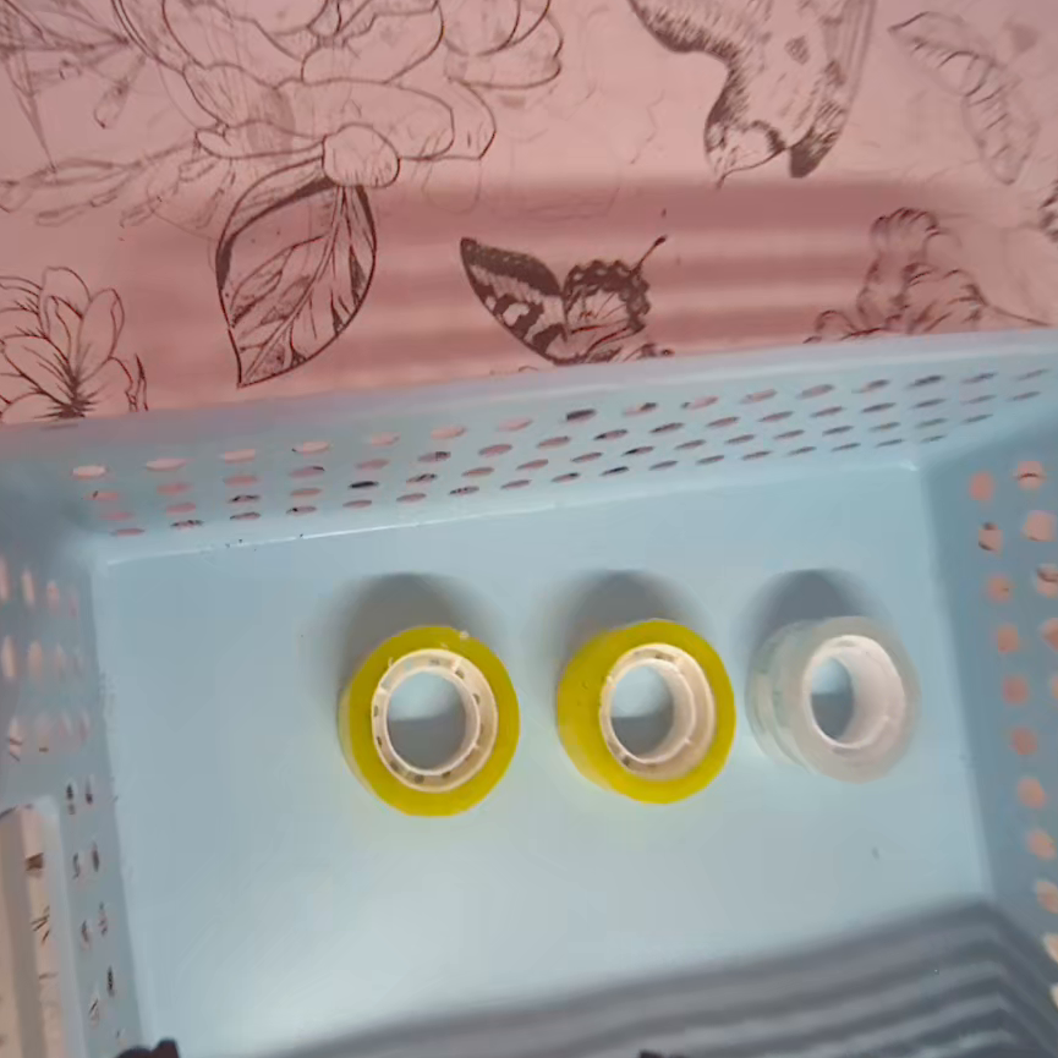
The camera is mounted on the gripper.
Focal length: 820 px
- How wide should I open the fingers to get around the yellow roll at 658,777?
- Looks like 50 millimetres.
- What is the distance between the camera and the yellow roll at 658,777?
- Its depth is about 233 millimetres.
